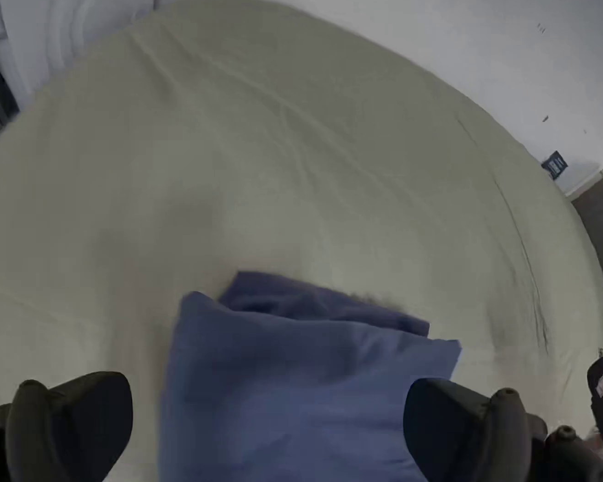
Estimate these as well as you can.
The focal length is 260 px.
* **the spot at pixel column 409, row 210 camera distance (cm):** 29.1
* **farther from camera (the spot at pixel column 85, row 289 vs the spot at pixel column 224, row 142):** spot at pixel column 224, row 142
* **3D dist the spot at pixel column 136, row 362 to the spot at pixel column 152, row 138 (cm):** 20.7
